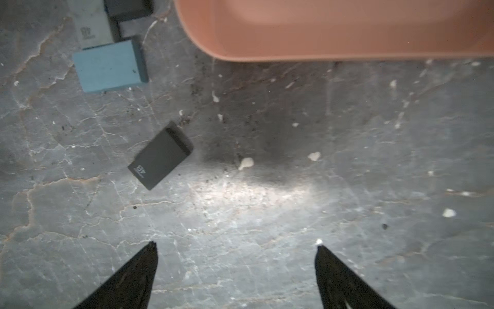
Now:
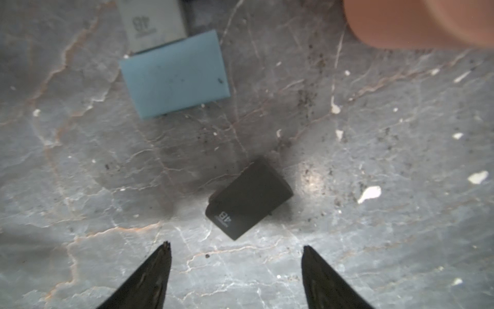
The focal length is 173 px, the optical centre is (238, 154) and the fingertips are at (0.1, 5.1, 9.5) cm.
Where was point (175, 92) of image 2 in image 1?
[106, 77]
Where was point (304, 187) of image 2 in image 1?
[201, 154]
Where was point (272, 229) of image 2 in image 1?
[181, 187]
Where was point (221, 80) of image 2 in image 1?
[134, 71]
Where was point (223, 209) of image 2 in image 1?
[140, 163]
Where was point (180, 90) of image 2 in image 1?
[110, 75]
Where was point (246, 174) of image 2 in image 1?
[157, 139]
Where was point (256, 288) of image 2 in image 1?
[173, 240]
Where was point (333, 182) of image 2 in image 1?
[220, 152]
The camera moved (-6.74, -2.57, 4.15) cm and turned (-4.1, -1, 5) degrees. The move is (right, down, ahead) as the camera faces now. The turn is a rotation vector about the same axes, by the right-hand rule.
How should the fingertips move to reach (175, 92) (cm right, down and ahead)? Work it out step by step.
Match in image 1: (106, 77)
Lens distortion: small
Without the rotation = (106, 77) rotated by (4.1, 1, -5) degrees = (100, 75)
Parallax in x = 100 − 175 = -75 px
Pixels from centre = 100 − 238 = -138 px
Depth = (focal length × move right − pixels from centre × move ahead) / parallax = (173 × (-6.74) − (-138) × 4.15) / (-75) = (-1166.02 − (-572.7)) / (-75) = -593.32 / (-75) = 7.9 cm
Right of the camera ≈ -2.9 cm
Down from the camera ≈ -2.7 cm
Offset = (right, down, depth) − fingertips = (-2.9, -2.7, 7.9) − (0.1, 5.1, 9.5) = (-3.0, -7.8, -1.6) cm
Is that point where the fingertips would close? no
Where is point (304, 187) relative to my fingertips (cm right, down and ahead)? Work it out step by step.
Match in image 1: (201, 154)
Lens distortion: small
Without the rotation = (201, 154) rotated by (4.1, 1, -5) degrees = (204, 145)
Parallax in x = 204 − 304 = -100 px
Pixels from centre = 204 − 238 = -34 px
Depth = (focal length × move right − pixels from centre × move ahead) / parallax = (173 × (-6.74) − (-34) × 4.15) / (-100) = (-1166.02 − (-141.1)) / (-100) = -1024.92 / (-100) = 10.2 cm
Right of the camera ≈ 4.0 cm
Down from the camera ≈ 1.8 cm
Offset = (right, down, depth) − fingertips = (4.0, 1.8, 10.2) − (0.1, 5.1, 9.5) = (3.9, -3.3, 0.7) cm
Is that point where the fingertips would close? no
